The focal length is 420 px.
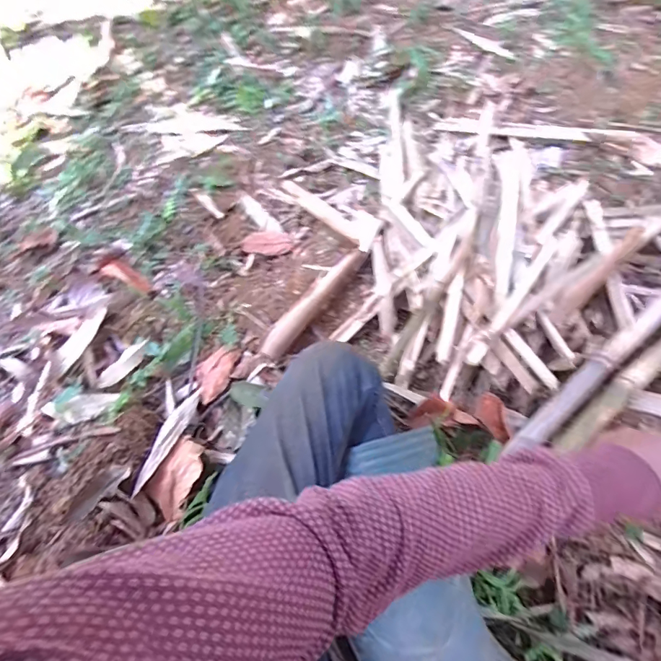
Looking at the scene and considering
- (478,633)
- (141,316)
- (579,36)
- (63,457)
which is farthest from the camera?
(579,36)

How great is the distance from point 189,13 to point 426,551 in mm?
1558

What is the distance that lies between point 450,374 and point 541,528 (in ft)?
0.964

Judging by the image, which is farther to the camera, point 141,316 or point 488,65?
point 488,65

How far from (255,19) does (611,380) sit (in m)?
1.325

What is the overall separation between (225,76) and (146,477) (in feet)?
3.326

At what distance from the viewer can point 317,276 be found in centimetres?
76.8

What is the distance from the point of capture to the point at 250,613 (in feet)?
0.630

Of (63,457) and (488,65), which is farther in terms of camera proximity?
(488,65)

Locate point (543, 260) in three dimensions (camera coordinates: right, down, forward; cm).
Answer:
(32.2, -10.5, 63.7)

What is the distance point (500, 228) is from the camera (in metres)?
0.646

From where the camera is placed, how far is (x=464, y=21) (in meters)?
1.125

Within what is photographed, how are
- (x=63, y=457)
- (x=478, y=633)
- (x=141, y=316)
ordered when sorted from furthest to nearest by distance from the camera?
1. (x=141, y=316)
2. (x=63, y=457)
3. (x=478, y=633)

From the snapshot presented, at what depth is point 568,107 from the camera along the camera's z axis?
0.932 meters

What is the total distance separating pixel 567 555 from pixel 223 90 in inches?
47.56

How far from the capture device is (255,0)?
4.244ft

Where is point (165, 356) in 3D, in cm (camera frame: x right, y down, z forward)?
(-27.5, 4.4, 70.3)

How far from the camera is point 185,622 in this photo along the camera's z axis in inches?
6.87

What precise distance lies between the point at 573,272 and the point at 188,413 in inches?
24.63

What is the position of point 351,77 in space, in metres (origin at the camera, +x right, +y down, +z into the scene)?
(0.055, -0.649, 1.081)

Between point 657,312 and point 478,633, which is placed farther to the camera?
point 657,312

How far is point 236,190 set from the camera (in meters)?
0.897

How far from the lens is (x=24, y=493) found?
575mm
